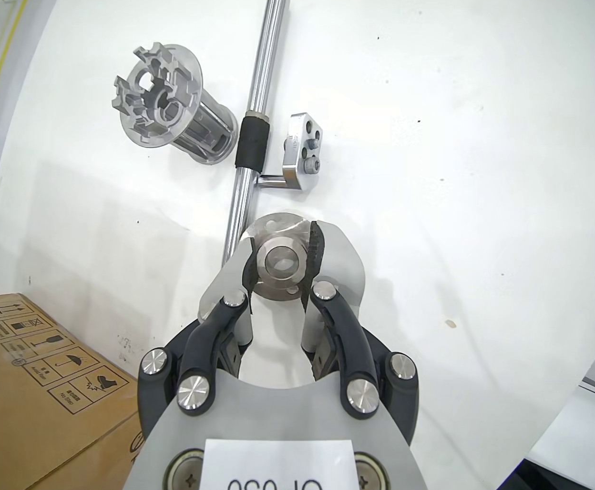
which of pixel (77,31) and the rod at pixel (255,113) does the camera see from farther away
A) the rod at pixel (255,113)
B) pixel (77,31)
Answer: B
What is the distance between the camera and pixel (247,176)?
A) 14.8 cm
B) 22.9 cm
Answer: A
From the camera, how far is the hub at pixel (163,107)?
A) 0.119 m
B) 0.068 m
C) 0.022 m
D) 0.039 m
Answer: A
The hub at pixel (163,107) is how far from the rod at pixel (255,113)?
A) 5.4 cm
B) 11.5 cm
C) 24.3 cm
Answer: A
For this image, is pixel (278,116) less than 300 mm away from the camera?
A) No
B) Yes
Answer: B
